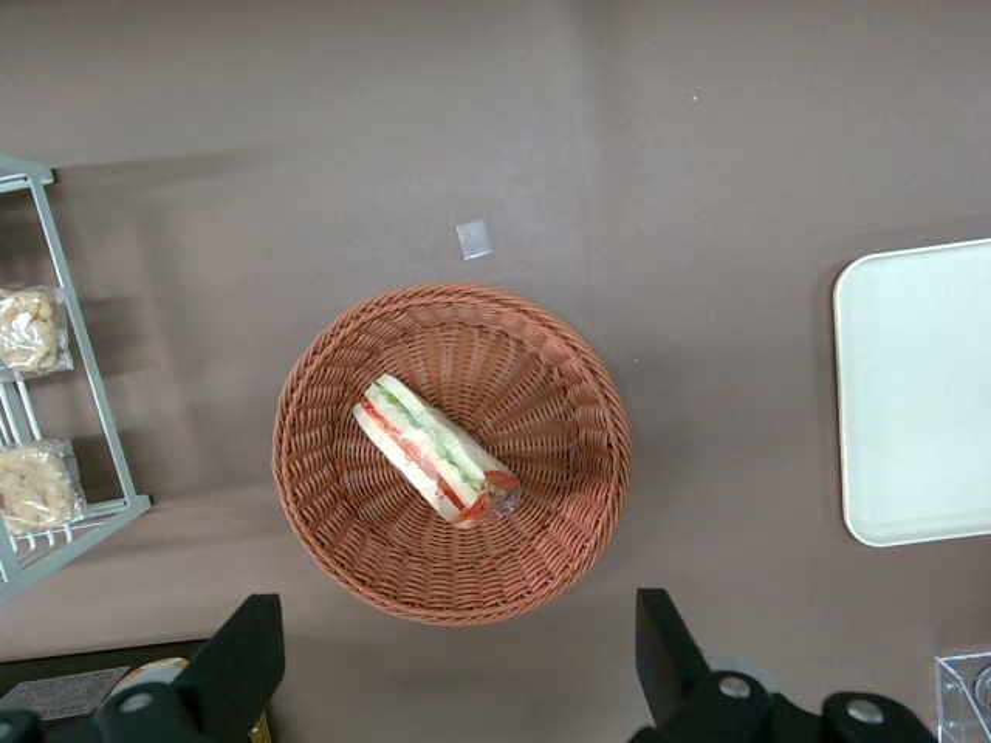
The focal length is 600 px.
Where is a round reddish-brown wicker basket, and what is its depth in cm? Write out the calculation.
Location: (483, 352)
Edge pixels: (274, 454), (629, 454)
Size in pixels = 629 − 274 = 355 px
Actual size ≈ 29.4 cm
Depth = focal length × actual size ÷ size in pixels = 600 × 29.4 ÷ 355 = 49.7 cm
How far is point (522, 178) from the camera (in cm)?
51.1
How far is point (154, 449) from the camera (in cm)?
56.1
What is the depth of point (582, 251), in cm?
52.0
